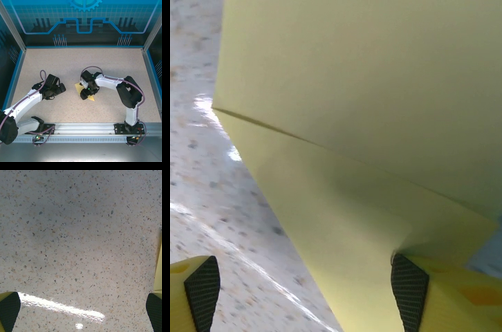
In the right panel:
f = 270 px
the paper at <370, 125> left-right relation to gripper	right
Aim at the paper at <370, 125> image vertical direction	up
forward distance from fingertips along the gripper's axis to the paper at <370, 125>	1.1cm
